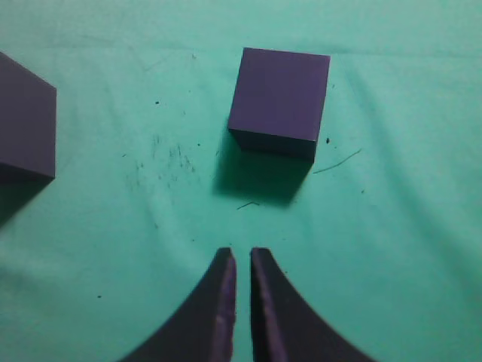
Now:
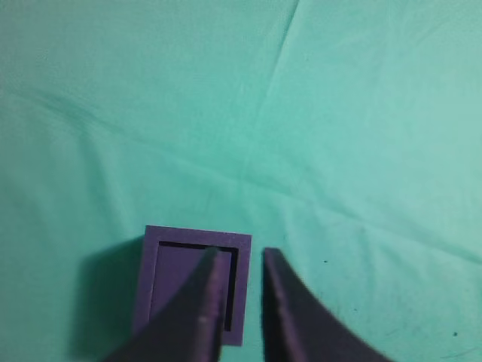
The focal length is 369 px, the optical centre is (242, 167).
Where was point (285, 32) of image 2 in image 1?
out of view
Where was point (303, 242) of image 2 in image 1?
[132, 92]
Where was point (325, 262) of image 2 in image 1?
[160, 105]
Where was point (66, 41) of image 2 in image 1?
out of view
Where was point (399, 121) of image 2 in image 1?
out of view
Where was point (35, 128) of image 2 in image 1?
out of view
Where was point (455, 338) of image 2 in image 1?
[326, 148]
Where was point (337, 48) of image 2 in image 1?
out of view
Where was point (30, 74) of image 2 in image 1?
out of view
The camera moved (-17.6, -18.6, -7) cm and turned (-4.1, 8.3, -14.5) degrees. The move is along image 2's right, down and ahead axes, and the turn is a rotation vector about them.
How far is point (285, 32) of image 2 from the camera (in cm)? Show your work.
In image 1: out of view, so can't triangulate
Depth ≈ 39.9 cm
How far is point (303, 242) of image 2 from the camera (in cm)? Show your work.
In image 1: (132, 92)
Lens distortion: small
Without the rotation = (132, 92) rotated by (4.1, -8.3, 14.5) degrees = (96, 25)
Disparity in y = 25 − 242 = -217 px
Pixels from centre = 25 − 167 = -142 px
Depth = (focal length × move down − pixels from centre × move ahead) / disparity = (369 × (-18.6) − (-142) × (-7)) / (-217) = (-6863.4 − 994) / (-217) = -7857.4 / (-217) = 36.2 cm
